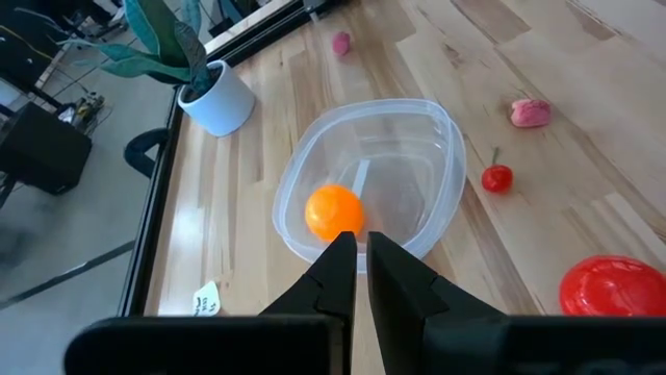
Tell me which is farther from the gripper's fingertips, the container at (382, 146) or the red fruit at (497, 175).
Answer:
container
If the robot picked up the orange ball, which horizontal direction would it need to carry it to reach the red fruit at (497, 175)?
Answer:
right
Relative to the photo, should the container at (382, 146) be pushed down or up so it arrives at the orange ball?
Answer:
down
